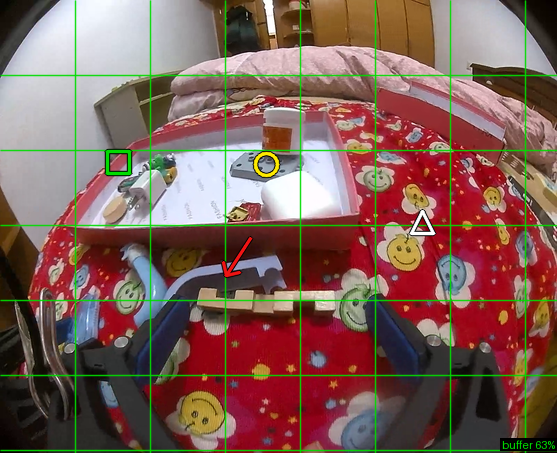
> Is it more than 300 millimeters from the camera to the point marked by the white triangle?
No
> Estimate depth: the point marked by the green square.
Around 223 millimeters
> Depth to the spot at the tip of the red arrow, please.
Around 116 millimeters
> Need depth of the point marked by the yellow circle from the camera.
Around 189 millimeters
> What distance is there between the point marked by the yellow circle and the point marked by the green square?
Around 216 millimeters
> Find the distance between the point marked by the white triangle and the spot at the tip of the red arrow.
Around 144 millimeters
